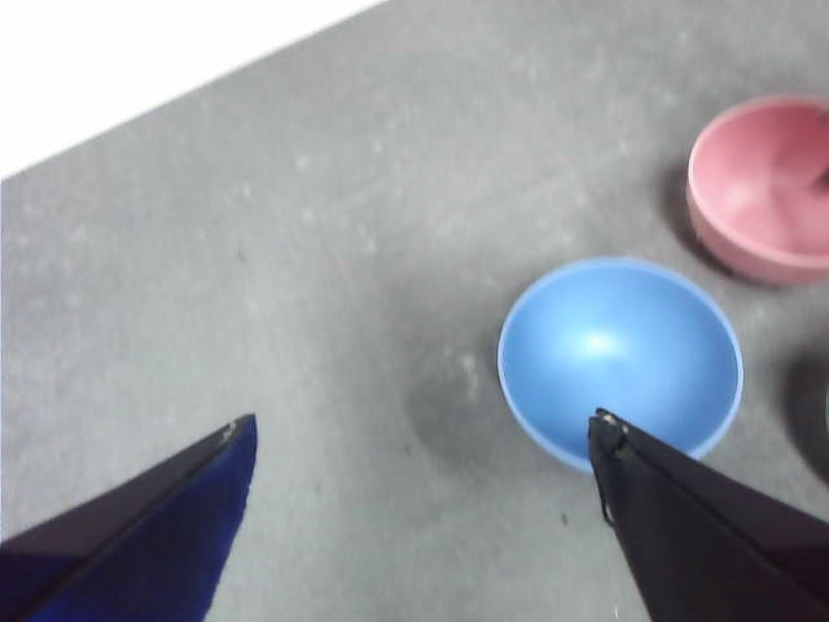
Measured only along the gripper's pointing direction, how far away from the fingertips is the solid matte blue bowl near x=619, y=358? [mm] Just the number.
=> 291
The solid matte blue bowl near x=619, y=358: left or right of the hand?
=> right
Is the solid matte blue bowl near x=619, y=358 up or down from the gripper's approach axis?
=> down
